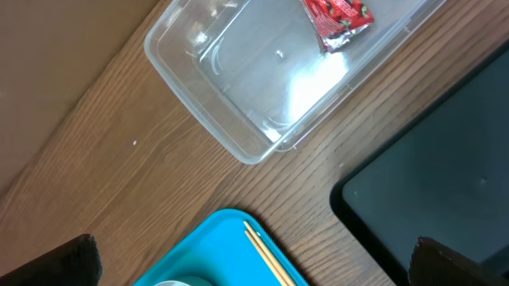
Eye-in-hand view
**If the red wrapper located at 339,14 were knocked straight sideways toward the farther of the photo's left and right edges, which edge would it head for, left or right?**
left

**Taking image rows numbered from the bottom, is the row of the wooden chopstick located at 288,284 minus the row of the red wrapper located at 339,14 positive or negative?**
negative

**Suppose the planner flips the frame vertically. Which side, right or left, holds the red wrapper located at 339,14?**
right

